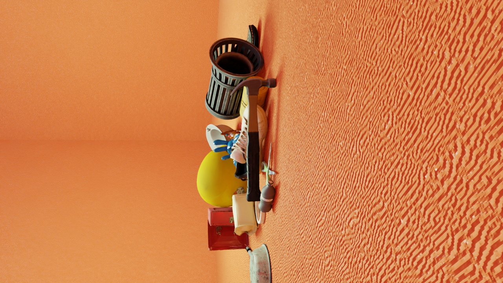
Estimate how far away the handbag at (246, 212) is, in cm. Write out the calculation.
Opposite edges: (244, 193), (248, 234)
Actual size parallel to the image plane ≈ 13.9 cm
Apparent size = √((248 − 244)² + (234 − 193)²) = 41 px
Focal length ≈ 360 px
Depth = focal length × actual size / apparent size = 360 × 13.9 / 41 = 122.0 cm
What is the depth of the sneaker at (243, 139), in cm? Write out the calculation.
Opposite edges: (258, 105), (243, 163)
Actual size parallel to the image plane ≈ 17.5 cm
Apparent size = √((258 − 243)² + (163 − 105)²) = 60 px
Depth = focal length × actual size / apparent size = 360 × 17.5 / 60 = 105.0 cm
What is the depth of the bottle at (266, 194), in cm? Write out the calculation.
Opposite edges: (270, 180), (264, 212)
Actual size parallel to the image plane ≈ 8.6 cm
Apparent size = √((270 − 264)² + (212 − 180)²) = 33 px
Depth = focal length × actual size / apparent size = 360 × 8.6 / 33 = 93.8 cm
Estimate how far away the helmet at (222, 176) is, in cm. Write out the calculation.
Opposite edges: (221, 151), (221, 207)
Actual size parallel to the image plane ≈ 20.2 cm
Apparent size = 207 − 151 = 56 px
Depth = focal length × actual size / apparent size = 360 × 20.2 / 56 = 129.9 cm
